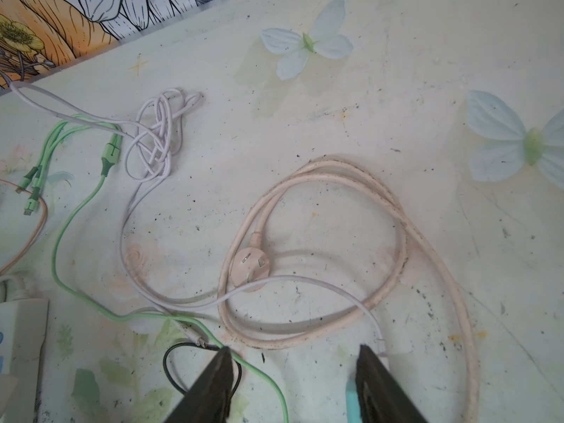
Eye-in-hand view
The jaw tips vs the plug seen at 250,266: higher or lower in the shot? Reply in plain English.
In the shot, the jaw tips appear lower than the plug seen at 250,266.
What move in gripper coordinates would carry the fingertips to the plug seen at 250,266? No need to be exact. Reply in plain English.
In the end effector's own frame, reaching the plug seen at 250,266 takes a move of 36 millimetres left, 36 millimetres down and 107 millimetres forward.
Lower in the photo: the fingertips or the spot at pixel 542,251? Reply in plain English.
In the photo, the fingertips appear lower than the spot at pixel 542,251.
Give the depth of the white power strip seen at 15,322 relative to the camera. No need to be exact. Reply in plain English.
251 millimetres or so.
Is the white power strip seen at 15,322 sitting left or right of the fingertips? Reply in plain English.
Pretty sure it's left.
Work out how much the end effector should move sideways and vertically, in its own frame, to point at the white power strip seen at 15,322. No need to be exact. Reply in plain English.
Move the gripper 295 millimetres left and 112 millimetres down.
